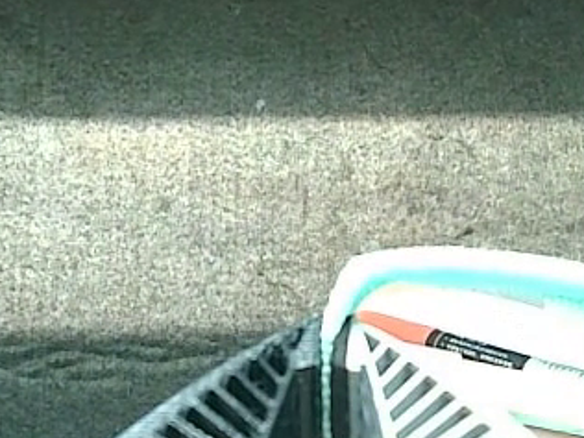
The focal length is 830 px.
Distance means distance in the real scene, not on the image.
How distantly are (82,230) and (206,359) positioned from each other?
2.83 inches

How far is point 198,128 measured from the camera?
13.70 inches

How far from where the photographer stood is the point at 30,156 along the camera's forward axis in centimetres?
35.1

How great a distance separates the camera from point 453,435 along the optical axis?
4.15 inches

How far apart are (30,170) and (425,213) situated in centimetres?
15.7

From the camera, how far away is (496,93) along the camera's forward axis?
33.9cm

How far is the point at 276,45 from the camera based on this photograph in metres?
0.355

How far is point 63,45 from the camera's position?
1.195 feet

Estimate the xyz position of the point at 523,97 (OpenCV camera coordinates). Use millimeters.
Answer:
(96, -51, 337)

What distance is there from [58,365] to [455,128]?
0.178m

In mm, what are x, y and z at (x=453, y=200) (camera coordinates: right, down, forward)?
(64, -7, 327)

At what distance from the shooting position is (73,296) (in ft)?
1.092

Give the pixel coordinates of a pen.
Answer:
(551, 379)

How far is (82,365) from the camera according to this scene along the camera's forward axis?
324mm

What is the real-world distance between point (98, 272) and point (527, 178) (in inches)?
6.76

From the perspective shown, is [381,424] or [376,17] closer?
[381,424]

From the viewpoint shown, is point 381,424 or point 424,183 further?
point 424,183
